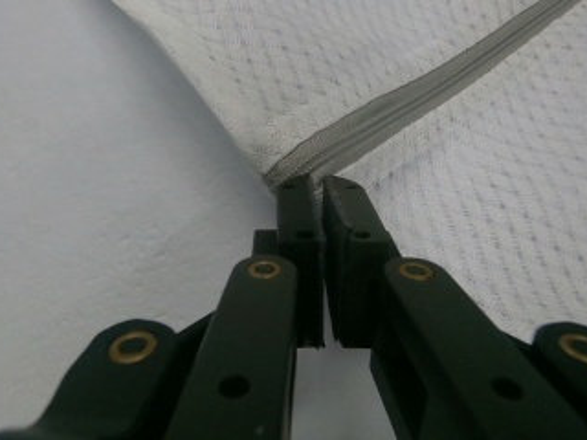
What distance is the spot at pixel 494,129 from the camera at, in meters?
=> Roughly 0.130 meters from the viewpoint.
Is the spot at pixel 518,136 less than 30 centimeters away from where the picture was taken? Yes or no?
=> Yes.
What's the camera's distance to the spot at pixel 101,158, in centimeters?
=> Around 13.1 centimeters.
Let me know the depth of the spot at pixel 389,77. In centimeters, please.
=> Around 12.8 centimeters.
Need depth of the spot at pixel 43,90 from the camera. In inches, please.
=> That's 5.4 inches.
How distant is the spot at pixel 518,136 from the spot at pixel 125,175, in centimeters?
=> They're about 12.8 centimeters apart.
